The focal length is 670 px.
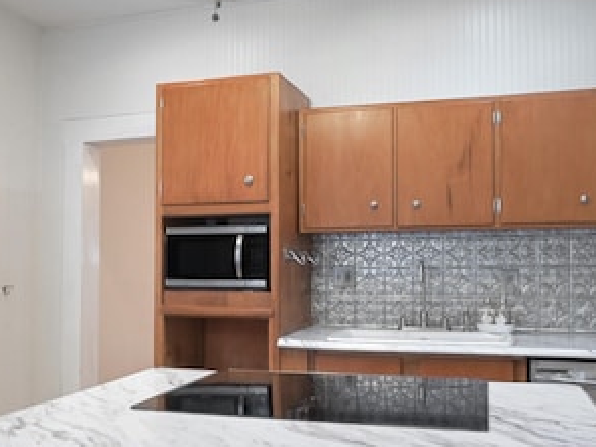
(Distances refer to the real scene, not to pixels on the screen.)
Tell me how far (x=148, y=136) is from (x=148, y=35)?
61 centimetres

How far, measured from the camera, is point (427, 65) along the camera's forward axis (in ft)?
11.8

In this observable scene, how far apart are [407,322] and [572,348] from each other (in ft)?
3.14

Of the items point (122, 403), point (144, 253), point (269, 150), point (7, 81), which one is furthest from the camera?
point (144, 253)

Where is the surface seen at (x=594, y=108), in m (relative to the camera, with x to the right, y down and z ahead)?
(1.31, -0.51, 3.14)

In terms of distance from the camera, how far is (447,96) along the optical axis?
11.7 ft

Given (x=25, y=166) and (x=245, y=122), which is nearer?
(x=245, y=122)

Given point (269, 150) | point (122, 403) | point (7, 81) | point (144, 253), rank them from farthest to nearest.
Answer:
point (144, 253)
point (7, 81)
point (269, 150)
point (122, 403)

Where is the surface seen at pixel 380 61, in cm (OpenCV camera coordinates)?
(43, -86, 367)

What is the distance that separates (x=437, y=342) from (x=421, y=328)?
0.55 meters

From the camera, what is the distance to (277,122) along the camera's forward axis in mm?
3188

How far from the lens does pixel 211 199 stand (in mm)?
3256

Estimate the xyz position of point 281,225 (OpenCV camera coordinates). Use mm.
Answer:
(-84, 12, 3211)

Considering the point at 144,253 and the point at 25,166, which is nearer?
the point at 25,166

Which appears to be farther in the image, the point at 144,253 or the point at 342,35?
the point at 144,253

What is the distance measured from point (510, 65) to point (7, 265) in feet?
9.75

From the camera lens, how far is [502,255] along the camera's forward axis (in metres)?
3.48

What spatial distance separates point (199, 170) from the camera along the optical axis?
3286 mm

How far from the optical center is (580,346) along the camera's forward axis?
9.12 feet

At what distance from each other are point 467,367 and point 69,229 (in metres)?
2.53

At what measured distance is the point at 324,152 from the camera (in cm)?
341

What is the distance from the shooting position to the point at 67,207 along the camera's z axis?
13.4 ft

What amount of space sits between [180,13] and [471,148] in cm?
189
